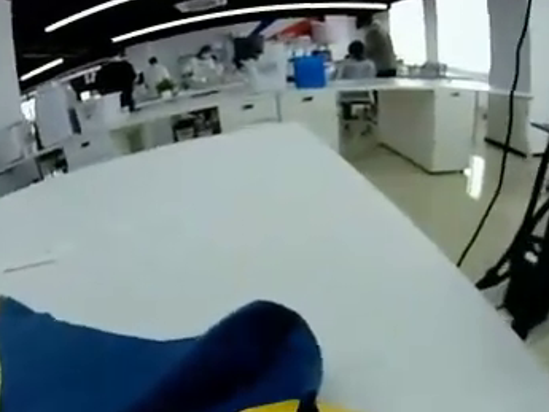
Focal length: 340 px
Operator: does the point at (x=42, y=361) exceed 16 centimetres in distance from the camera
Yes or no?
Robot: yes
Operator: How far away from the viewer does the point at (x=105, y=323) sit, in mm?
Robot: 264 millimetres
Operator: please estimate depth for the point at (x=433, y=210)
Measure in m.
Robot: 1.987 metres
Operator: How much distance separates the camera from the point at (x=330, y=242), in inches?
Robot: 13.3 inches
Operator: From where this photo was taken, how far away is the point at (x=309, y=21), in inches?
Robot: 204.7 inches
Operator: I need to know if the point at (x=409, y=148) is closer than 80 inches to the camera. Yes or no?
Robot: no
